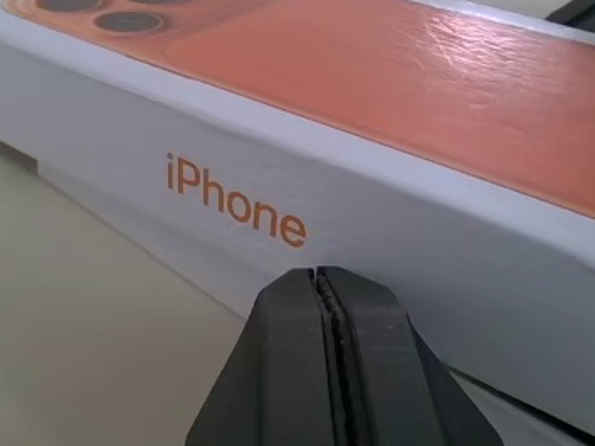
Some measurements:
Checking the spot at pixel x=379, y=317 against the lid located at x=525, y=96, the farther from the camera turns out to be the lid located at x=525, y=96.
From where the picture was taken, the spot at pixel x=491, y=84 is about 5.0 in away.
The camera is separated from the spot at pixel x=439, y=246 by 3.6 in.
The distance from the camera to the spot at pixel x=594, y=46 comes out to 6.0 in.
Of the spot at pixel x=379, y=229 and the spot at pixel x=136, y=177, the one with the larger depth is the spot at pixel x=136, y=177.
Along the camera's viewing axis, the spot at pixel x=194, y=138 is 4.2 in out.
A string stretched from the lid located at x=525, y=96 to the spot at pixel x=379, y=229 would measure 1.9 in.
